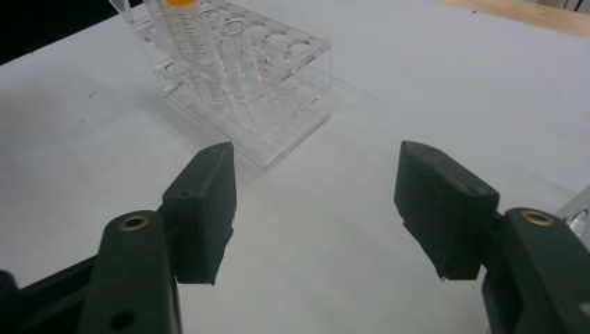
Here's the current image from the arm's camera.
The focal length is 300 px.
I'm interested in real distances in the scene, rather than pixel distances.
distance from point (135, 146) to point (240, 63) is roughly 13.9 cm
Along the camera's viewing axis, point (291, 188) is 22.7 cm out.
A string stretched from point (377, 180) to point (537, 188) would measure 10.9 cm.
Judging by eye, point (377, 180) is 22.5 cm from the camera.
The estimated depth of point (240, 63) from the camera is 19.3 cm.
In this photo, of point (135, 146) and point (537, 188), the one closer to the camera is point (537, 188).
